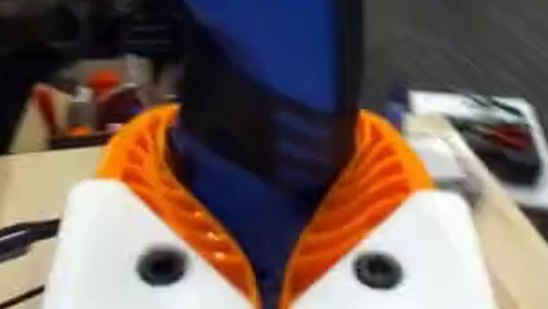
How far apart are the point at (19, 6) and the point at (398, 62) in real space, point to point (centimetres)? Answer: 165 centimeters
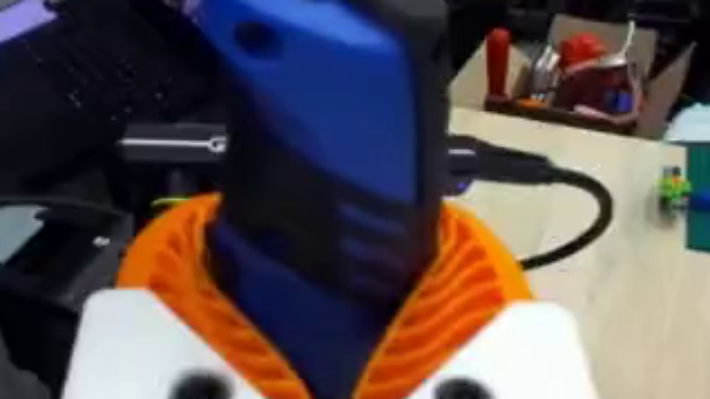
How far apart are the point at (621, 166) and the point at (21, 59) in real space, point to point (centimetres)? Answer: 70 centimeters
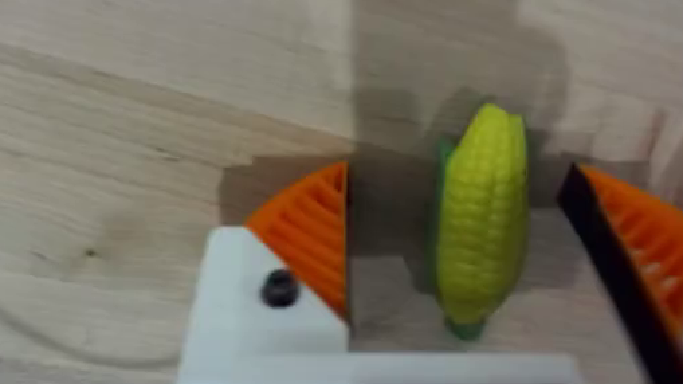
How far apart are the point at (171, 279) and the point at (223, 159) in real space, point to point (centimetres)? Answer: 5 centimeters
